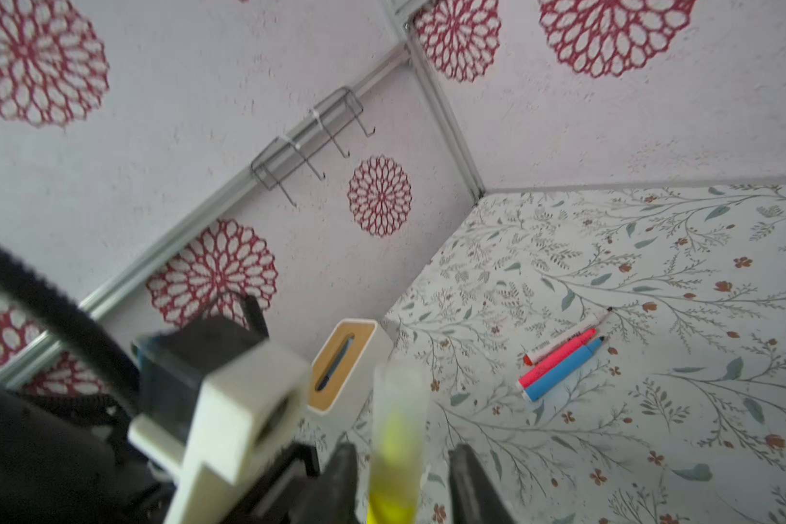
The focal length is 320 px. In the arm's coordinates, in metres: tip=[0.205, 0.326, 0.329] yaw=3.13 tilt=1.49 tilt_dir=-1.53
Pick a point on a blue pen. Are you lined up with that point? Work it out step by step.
Blue pen: pixel (572, 363)
Where the gripper would land if lowered straight down: (400, 462)
Error right in the image ≈ 0.067 m
Error up in the image ≈ 0.233 m
Image right, in the arm's axes = (cos(yaw), sin(yaw)) = (cos(3.13), sin(3.13)) = (-1.000, 0.012)
Image up, in the arm's axes = (-sin(yaw), cos(yaw)) = (-0.012, -1.000)
Move = error right · image right + error up · image up = 0.067 · (-1.000, 0.012) + 0.233 · (-0.012, -1.000) = (-0.070, -0.232) m
Goal = tip + move = (0.205, 0.326) + (-0.070, -0.232) = (0.135, 0.094) m
Length of the move = √((-0.070)² + (-0.232)²) = 0.242 m
Lined up (within 0.02 m)? 0.242 ≥ 0.02, so no
